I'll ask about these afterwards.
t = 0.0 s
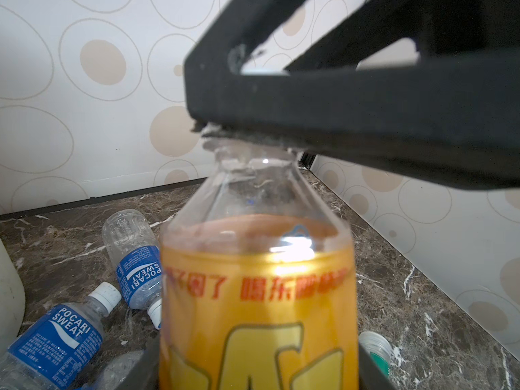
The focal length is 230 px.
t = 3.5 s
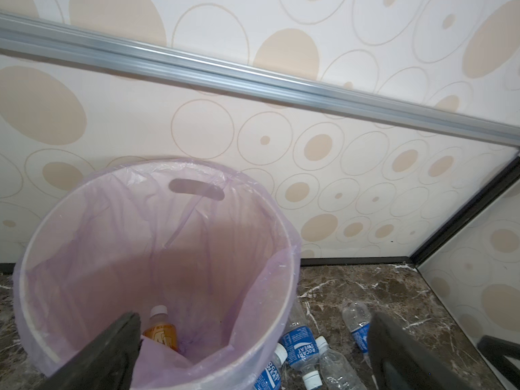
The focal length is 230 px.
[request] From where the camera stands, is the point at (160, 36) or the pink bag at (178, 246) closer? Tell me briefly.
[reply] I'd say the point at (160, 36).
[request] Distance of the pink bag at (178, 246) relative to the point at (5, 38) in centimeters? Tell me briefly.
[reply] About 33.5 centimeters.
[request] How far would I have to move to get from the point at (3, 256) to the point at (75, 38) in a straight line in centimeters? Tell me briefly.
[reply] About 47.2 centimeters, straight-line.
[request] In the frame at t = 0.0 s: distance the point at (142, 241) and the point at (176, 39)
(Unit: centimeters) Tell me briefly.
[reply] 30.1 centimeters
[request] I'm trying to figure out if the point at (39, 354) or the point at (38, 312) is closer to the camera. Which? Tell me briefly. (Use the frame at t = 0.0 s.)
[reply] The point at (39, 354) sits closer.
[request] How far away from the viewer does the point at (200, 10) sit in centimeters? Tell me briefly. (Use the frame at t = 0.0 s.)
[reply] Maybe 36.0 centimeters.
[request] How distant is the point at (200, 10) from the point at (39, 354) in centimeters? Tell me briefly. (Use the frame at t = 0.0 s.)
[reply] Close to 44.9 centimeters.
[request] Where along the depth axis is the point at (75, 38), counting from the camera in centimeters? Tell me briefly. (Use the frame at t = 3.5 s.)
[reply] That's 25.4 centimeters.
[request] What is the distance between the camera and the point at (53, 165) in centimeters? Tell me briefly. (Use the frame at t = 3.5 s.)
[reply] I'd estimate 36.4 centimeters.
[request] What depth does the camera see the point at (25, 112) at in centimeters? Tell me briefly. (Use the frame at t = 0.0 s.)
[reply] About 31.1 centimeters from the camera.
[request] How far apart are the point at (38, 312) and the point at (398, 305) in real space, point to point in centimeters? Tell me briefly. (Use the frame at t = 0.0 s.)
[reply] Approximately 54.3 centimeters.
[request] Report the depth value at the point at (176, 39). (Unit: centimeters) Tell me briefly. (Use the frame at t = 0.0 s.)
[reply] It's roughly 36.4 centimeters from the lens.
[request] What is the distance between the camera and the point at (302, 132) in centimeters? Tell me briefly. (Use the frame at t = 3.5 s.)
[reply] 42.5 centimeters or so.
